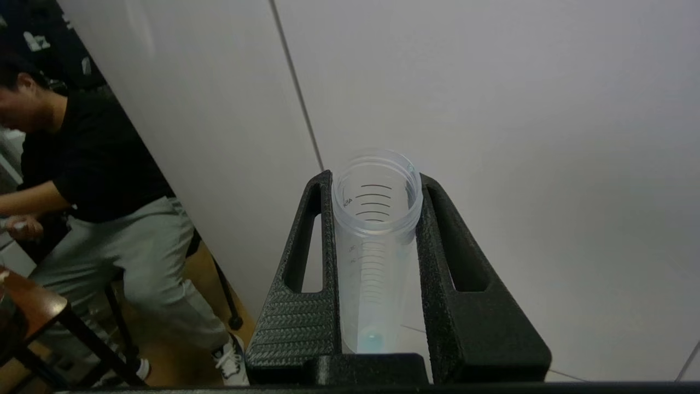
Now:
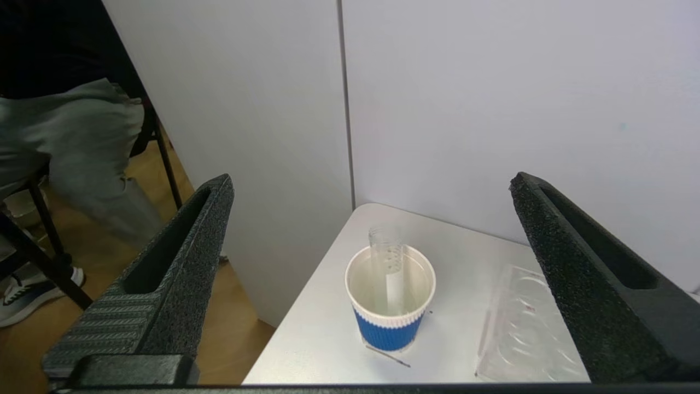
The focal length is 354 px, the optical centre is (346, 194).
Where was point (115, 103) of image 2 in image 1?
[173, 216]
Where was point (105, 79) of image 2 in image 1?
[164, 197]
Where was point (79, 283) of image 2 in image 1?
[143, 376]
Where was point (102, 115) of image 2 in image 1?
[163, 228]
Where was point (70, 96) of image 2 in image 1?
[138, 215]
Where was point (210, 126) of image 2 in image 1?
[250, 256]
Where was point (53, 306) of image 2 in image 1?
out of view
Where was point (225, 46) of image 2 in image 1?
[257, 210]
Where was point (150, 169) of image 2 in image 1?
[202, 256]
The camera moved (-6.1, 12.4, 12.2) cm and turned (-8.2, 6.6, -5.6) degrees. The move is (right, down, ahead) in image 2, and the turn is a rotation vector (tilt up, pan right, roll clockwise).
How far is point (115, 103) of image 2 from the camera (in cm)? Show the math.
Match in image 1: (173, 216)
Lens distortion: small
Corrected for the turn = (173, 216) rotated by (8.2, -6.6, 5.6) degrees = (119, 145)
Disparity in y = 145 - 103 = 42 px
Pixels from centre = 145 - 194 = -49 px
Depth = (focal length * move down - pixels from centre * move ahead) / disparity = (354 * 12.4 - (-49) * 12.2) / 42 = (4389.6 - (-597.8)) / 42 = 4987.4 / 42 = 118.7 cm
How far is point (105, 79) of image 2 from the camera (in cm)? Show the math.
Match in image 1: (164, 197)
Lens distortion: small
Corrected for the turn = (164, 197) rotated by (8.2, -6.6, 5.6) degrees = (109, 123)
Disparity in y = 123 - 79 = 44 px
Pixels from centre = 123 - 194 = -71 px
Depth = (focal length * move down - pixels from centre * move ahead) / disparity = (354 * 12.4 - (-71) * 12.2) / 44 = (4389.6 - (-866.2)) / 44 = 5255.8 / 44 = 119.5 cm
